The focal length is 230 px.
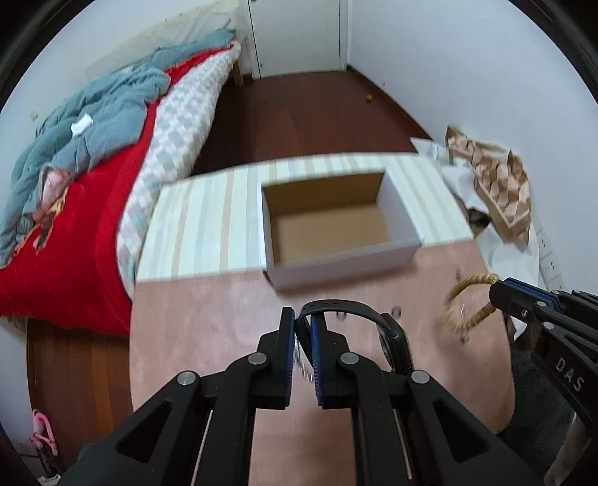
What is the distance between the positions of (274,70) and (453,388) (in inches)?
99.85

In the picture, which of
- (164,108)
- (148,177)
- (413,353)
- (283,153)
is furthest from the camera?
(283,153)

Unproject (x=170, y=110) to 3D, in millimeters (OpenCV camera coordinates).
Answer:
(-412, -457, 536)

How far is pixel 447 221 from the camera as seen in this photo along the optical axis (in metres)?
0.333

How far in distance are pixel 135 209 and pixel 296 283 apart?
33.1cm

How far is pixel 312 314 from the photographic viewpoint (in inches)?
4.39

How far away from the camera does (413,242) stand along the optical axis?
0.785 feet

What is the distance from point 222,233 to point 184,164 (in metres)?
0.271

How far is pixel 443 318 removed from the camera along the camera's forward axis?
0.262 metres

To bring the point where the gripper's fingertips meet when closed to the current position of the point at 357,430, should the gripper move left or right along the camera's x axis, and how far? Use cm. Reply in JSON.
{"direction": "right", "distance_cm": 1.7}

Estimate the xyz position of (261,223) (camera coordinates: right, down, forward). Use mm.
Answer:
(-46, -35, 264)

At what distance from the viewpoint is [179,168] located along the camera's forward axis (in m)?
0.452

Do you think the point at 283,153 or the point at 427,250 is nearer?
the point at 427,250

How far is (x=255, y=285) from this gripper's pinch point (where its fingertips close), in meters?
0.181

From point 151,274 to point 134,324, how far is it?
0.087m

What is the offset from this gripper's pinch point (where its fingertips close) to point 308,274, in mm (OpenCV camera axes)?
(10, -10, 138)

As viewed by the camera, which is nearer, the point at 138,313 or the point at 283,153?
the point at 138,313

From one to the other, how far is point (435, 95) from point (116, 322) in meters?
1.599

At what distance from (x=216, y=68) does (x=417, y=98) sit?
1.148 m

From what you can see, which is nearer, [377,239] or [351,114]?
[377,239]

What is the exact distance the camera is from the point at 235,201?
37.2 centimetres

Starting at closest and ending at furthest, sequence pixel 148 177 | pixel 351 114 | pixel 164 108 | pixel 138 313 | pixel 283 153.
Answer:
1. pixel 138 313
2. pixel 148 177
3. pixel 164 108
4. pixel 283 153
5. pixel 351 114

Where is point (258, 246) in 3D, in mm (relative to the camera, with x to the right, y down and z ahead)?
(-61, -11, 329)

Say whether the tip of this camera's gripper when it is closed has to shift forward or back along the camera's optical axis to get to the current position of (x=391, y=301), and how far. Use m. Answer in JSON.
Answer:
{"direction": "forward", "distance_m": 0.150}

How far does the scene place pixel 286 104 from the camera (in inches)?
55.00

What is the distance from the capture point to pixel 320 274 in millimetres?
274

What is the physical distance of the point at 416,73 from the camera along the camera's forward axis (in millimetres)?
900
